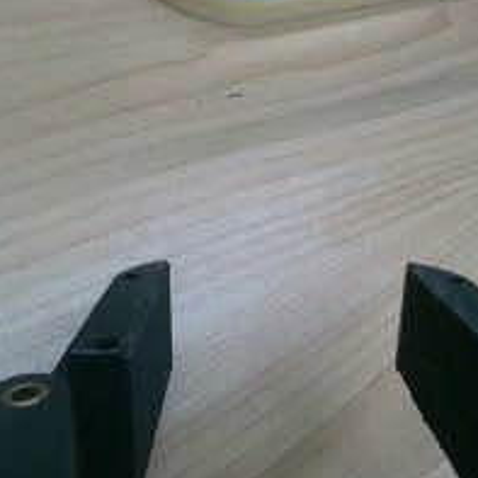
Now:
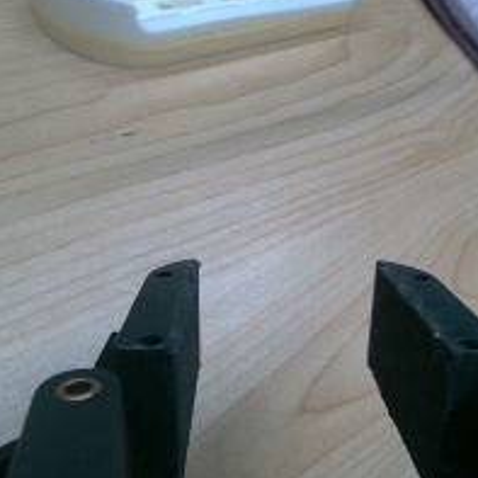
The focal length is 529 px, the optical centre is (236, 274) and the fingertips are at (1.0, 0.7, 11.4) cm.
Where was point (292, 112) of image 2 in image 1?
[397, 81]
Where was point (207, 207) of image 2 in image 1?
[319, 177]
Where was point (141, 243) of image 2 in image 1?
[258, 211]
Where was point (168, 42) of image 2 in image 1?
[269, 0]
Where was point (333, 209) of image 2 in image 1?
[446, 187]
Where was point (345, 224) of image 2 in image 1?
[459, 203]
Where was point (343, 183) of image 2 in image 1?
[453, 159]
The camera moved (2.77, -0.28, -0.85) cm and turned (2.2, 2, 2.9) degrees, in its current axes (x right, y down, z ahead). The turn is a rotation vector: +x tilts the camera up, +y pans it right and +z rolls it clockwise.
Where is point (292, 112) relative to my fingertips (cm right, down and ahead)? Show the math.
In image 1: (397, 81)
Lens distortion: small
Corrected for the turn = (397, 81) rotated by (-2.2, -2, -2.9) degrees = (366, 98)
Disparity in x = 366 - 292 = 74 px
Pixels from centre = 366 - 236 = 130 px
Depth = (focal length · move right - pixels from centre · move ahead) / disparity = (529 · 2.77 - 130 · (-0.85)) / 74 = (1465.33 - (-110.5)) / 74 = 1575.83 / 74 = 21.3 cm
Right of the camera = (x - centre x) · depth / focal length = (292 - 236) · 21.3 / 529 = 2.3 cm
Down from the camera = (y - centre y) · depth / focal length = (112 - 274) · 21.3 / 529 = -6.5 cm
From the fingertips = (right, down, depth) - fingertips = (2.3, -6.5, 21.3) - (1.0, 0.7, 11.4) = (1.3, -7.2, 9.9) cm
Between the fingers? no
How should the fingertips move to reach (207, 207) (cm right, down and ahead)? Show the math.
In image 1: (319, 177)
Lens distortion: small
Corrected for the turn = (319, 177) rotated by (-2.2, -2, -2.9) degrees = (295, 195)
Disparity in x = 295 - 207 = 88 px
Pixels from centre = 295 - 236 = 59 px
Depth = (focal length · move right - pixels from centre · move ahead) / disparity = (529 · 2.77 - 59 · (-0.85)) / 88 = (1465.33 - (-50.15)) / 88 = 1515.48 / 88 = 17.2 cm
Right of the camera = (x - centre x) · depth / focal length = (207 - 236) · 17.2 / 529 = -0.9 cm
Down from the camera = (y - centre y) · depth / focal length = (207 - 274) · 17.2 / 529 = -2.2 cm
From the fingertips = (right, down, depth) - fingertips = (-0.9, -2.2, 17.2) - (1.0, 0.7, 11.4) = (-1.9, -2.9, 5.8) cm
Between the fingers? no
